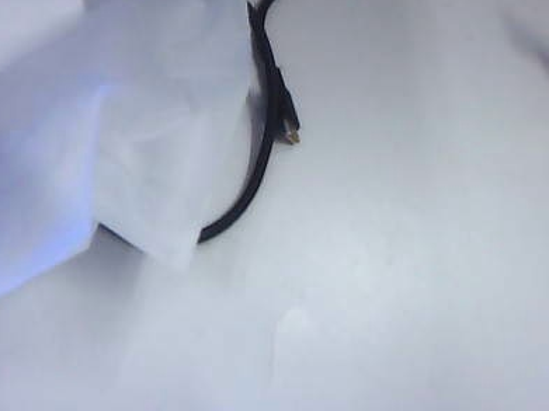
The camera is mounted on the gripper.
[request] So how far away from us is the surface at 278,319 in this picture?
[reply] 194 millimetres
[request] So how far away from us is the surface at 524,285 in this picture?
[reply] 225 millimetres
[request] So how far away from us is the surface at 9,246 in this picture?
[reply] 145 millimetres
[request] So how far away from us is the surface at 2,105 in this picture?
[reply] 156 millimetres
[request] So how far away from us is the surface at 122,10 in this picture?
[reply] 195 millimetres
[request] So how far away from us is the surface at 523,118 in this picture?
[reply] 279 millimetres
